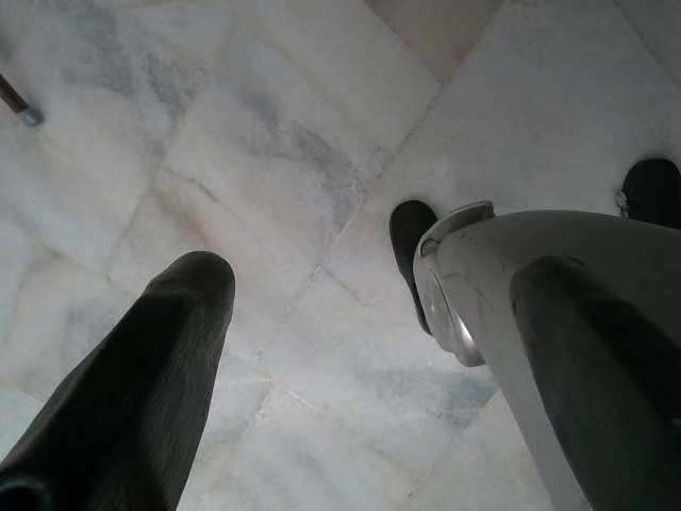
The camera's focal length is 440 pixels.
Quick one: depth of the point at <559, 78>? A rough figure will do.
53 centimetres
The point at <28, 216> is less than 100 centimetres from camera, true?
yes
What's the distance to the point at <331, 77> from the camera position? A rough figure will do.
55 centimetres
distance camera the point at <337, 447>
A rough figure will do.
64 centimetres
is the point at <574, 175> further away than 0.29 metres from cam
yes
